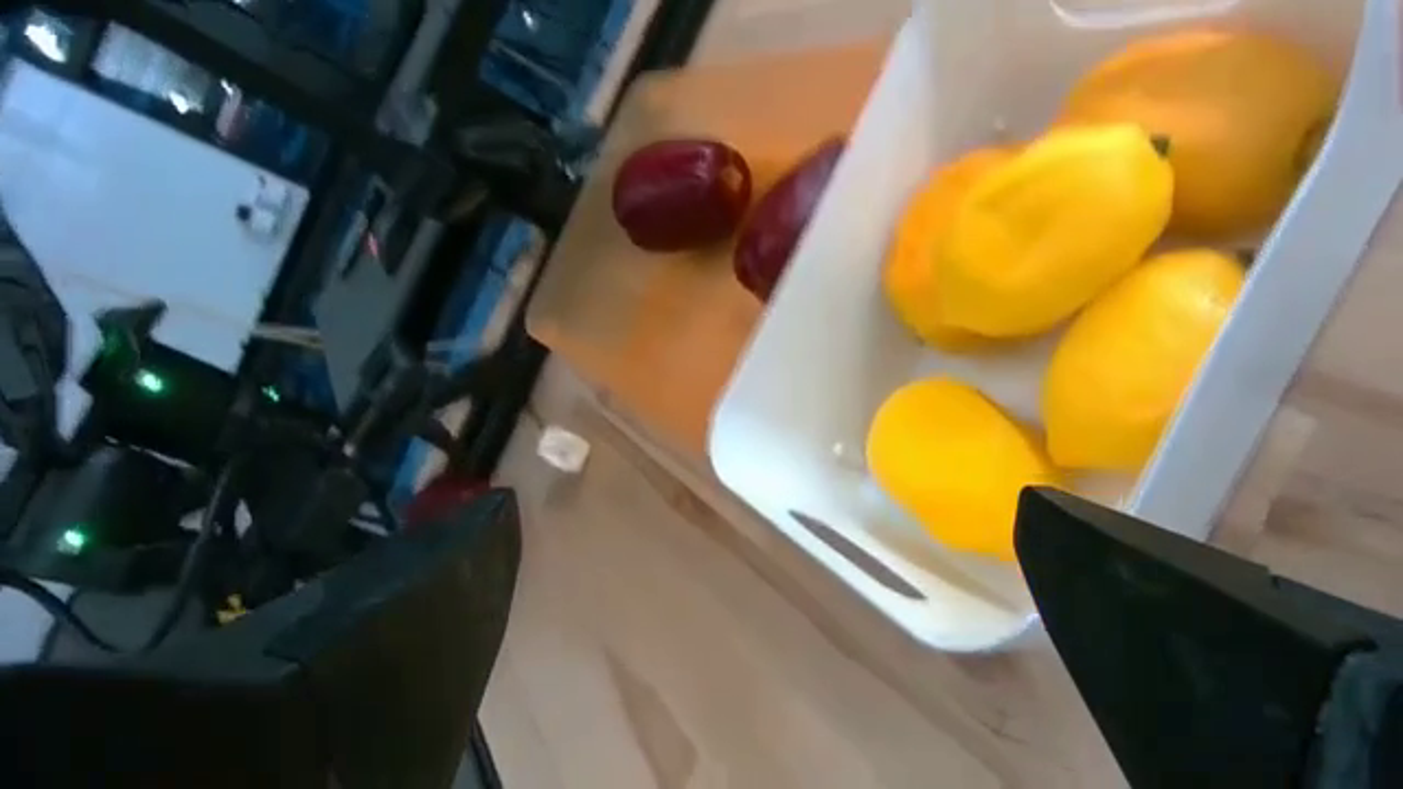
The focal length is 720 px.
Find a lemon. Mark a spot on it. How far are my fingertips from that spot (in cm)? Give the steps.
Where the fingertips would meet: pixel (788, 518), depth ~ 10.9 cm
Lemon: pixel (956, 459), depth ~ 22.0 cm
Forward = object depth - fingertip depth = 22.0 - 10.9 = 11.1 cm
Right of the fingertips ~ 6.3 cm
Down from the fingertips ~ 0.1 cm
Distance = sqrt(forward**2 + right**2 + down**2) = sqrt(11.1**2 + 6.3**2 + 0.1**2) = 12.8 cm
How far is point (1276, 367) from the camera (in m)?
0.191
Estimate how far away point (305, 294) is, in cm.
297.5
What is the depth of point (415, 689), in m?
0.076
